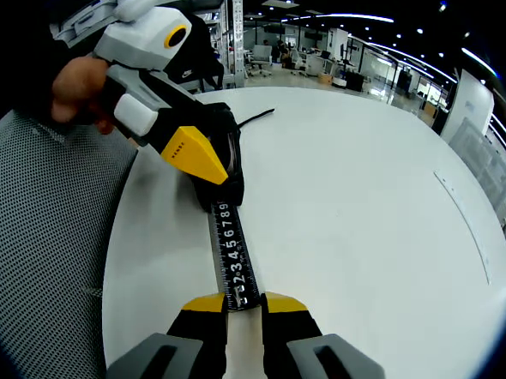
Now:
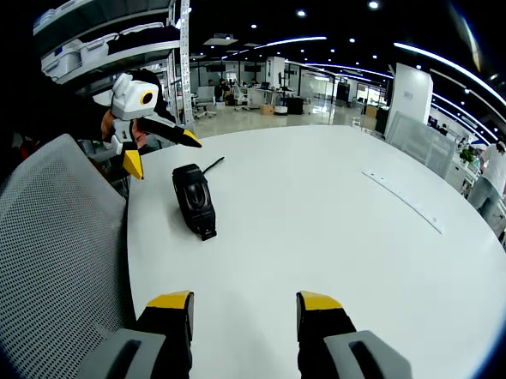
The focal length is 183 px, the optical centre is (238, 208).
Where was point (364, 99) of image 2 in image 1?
[424, 94]
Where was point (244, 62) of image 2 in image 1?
[305, 28]
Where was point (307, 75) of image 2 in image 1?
[370, 54]
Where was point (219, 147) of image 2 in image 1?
[269, 99]
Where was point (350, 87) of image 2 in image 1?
[412, 78]
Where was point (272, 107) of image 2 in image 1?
[330, 78]
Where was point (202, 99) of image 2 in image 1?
[258, 57]
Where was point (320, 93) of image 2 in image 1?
[381, 75]
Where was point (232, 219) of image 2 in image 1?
[270, 196]
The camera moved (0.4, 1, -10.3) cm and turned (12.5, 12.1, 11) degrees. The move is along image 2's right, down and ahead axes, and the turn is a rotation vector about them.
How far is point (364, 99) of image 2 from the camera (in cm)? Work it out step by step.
Same point in image 1: (424, 94)
Lens distortion: too large to triangulate
Depth ≈ 403.8 cm
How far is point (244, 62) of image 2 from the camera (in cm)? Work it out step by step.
Same point in image 1: (305, 28)
Lens distortion: too large to triangulate
Depth ≈ 459.6 cm
